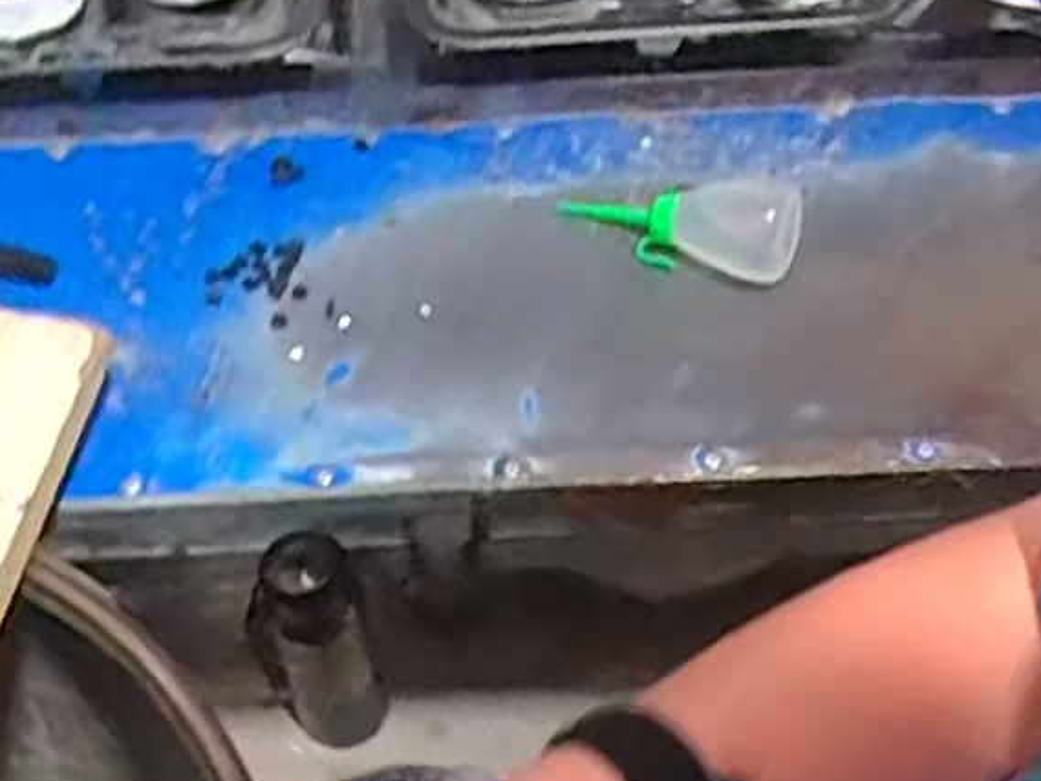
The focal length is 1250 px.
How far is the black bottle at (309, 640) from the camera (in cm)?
103.2
